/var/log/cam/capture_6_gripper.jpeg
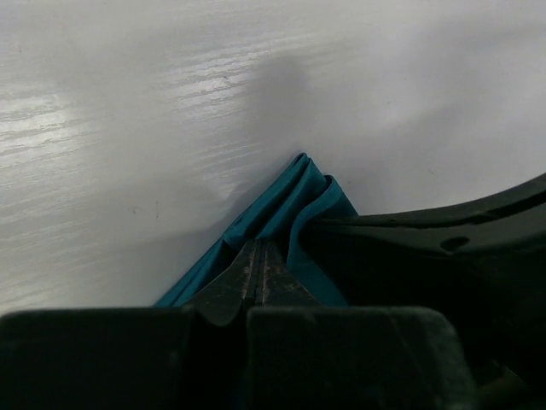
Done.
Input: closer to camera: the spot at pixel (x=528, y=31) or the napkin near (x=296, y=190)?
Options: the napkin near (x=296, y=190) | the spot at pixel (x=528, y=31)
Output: the napkin near (x=296, y=190)
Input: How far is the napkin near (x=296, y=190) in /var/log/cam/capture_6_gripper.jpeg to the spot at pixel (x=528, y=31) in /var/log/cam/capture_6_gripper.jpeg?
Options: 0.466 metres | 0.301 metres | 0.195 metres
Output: 0.195 metres
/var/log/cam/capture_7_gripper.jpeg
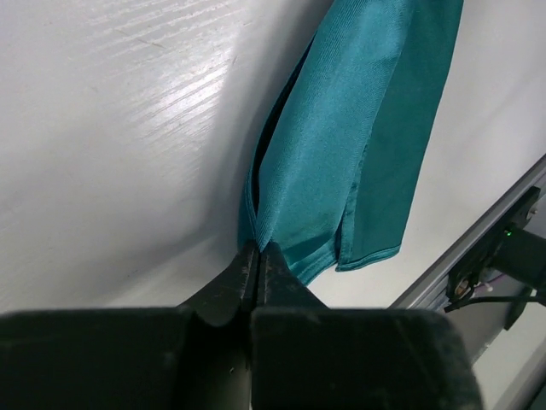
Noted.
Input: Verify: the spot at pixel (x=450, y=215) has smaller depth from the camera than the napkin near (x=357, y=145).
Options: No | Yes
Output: No
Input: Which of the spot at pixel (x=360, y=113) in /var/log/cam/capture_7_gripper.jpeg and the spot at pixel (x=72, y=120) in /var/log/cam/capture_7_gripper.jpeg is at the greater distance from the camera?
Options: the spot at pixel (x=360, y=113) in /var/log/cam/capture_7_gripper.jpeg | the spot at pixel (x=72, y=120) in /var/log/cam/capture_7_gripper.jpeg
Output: the spot at pixel (x=360, y=113) in /var/log/cam/capture_7_gripper.jpeg
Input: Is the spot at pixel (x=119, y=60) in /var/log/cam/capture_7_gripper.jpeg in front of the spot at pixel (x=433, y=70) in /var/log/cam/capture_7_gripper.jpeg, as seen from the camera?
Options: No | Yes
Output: Yes
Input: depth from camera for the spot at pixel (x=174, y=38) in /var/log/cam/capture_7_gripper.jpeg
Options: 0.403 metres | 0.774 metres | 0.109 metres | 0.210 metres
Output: 0.109 metres
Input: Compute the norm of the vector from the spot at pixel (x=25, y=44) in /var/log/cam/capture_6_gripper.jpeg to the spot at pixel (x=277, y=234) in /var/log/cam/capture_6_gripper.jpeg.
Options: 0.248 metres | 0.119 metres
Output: 0.119 metres
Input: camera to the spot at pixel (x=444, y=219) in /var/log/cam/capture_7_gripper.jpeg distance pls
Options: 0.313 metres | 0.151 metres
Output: 0.313 metres
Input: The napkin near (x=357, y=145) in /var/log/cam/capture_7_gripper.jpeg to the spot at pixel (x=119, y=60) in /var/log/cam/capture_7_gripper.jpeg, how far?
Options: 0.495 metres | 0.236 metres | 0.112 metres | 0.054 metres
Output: 0.112 metres
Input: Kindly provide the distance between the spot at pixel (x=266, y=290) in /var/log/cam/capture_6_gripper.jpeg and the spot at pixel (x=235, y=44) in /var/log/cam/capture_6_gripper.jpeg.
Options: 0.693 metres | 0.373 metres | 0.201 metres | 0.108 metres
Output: 0.108 metres
